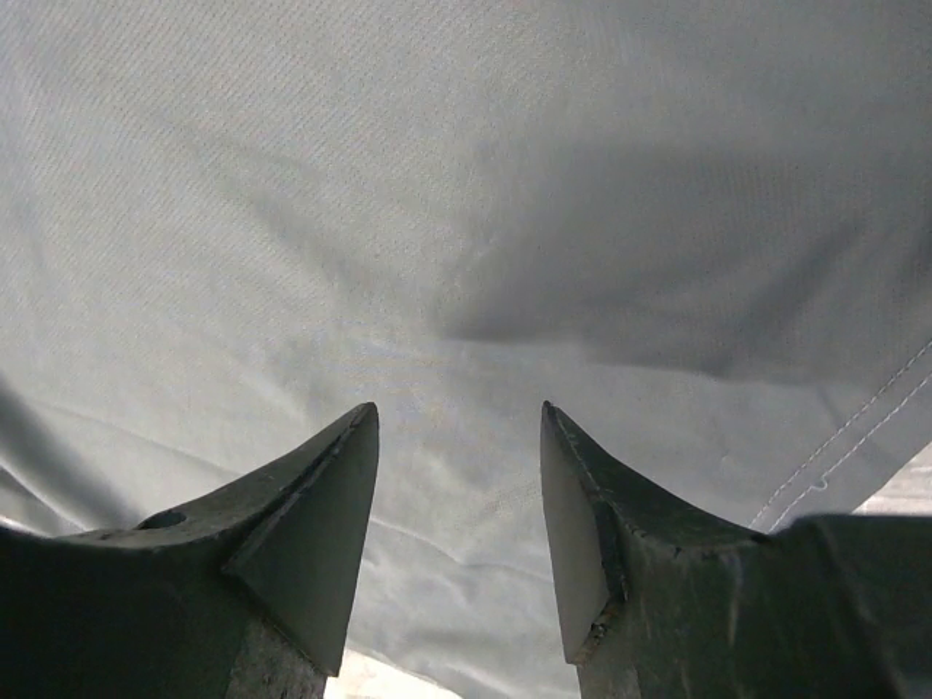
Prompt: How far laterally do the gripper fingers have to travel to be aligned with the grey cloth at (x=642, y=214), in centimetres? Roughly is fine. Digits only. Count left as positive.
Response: -4

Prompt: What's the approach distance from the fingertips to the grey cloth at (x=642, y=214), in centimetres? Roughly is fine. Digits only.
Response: 3

